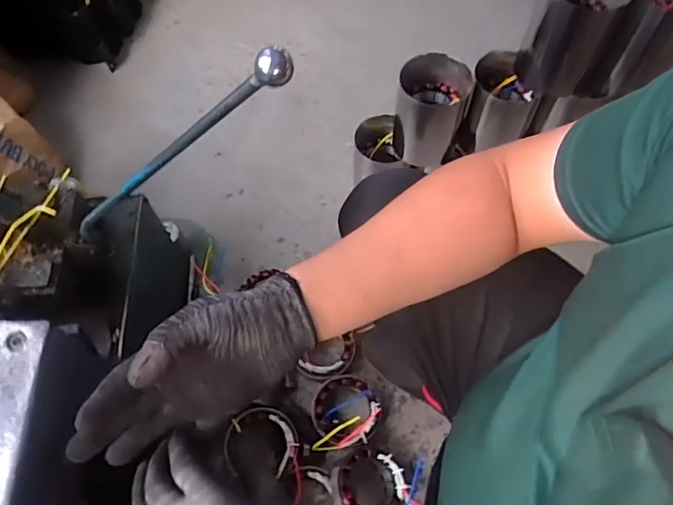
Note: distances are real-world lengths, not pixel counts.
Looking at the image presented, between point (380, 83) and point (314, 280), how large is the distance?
3.430 ft

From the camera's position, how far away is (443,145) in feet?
3.095

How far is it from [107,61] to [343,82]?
60.1 cm

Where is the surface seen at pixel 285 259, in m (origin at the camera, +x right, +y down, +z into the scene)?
(-0.105, 0.015, 1.071)

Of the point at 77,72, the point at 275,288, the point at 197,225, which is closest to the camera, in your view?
the point at 275,288

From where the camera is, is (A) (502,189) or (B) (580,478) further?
(A) (502,189)

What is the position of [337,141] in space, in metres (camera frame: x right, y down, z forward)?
(0.003, -0.281, 1.315)

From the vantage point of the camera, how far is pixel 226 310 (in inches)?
14.48

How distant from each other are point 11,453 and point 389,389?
1.965ft

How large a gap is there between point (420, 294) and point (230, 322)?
0.176 meters

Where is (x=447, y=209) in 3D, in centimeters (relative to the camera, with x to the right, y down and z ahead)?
(9.3, -3.6, 43.3)

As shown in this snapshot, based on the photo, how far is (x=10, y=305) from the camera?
0.655 meters

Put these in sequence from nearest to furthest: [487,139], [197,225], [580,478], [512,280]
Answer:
[580,478] < [512,280] < [487,139] < [197,225]

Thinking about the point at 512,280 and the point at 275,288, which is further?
the point at 512,280

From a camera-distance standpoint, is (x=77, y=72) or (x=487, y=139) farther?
(x=77, y=72)

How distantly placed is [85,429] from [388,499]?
0.604 metres

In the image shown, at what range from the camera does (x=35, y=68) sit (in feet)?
4.276

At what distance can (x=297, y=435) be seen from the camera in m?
0.864

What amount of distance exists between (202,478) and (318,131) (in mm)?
999

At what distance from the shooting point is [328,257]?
0.429m

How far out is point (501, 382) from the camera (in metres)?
0.443

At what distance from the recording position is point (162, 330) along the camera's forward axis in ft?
1.123

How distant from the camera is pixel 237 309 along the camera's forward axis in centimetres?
37.4
